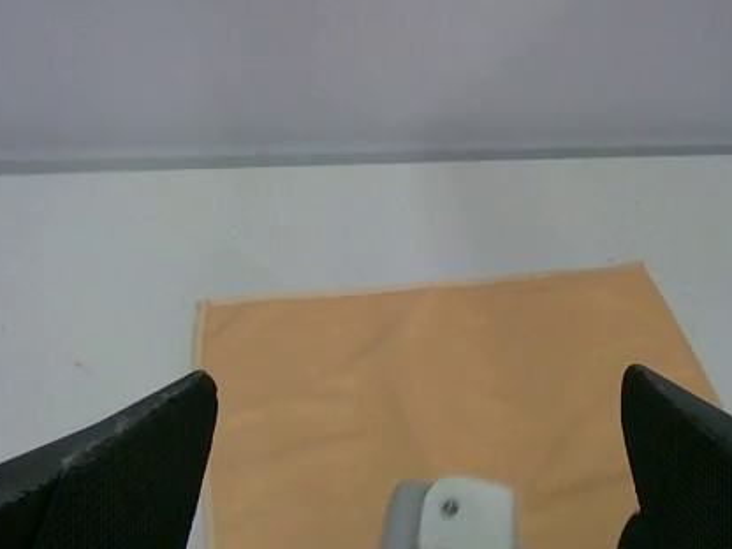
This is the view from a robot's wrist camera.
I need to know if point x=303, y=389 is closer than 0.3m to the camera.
no
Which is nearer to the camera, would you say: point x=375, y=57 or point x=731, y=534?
point x=731, y=534
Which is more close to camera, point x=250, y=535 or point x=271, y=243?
point x=250, y=535
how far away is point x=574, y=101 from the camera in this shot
0.808m
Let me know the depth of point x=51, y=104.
0.686m
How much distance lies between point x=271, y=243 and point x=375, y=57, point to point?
0.218m
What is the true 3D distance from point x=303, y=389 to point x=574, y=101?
0.477m
